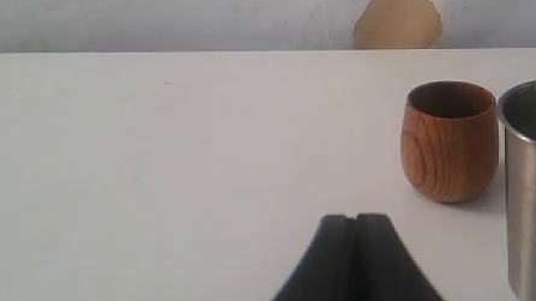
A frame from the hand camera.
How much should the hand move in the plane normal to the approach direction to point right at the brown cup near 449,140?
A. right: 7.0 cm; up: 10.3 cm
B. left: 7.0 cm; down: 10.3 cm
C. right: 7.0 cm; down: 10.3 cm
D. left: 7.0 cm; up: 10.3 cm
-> C.
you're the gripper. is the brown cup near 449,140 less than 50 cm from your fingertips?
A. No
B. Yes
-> B.
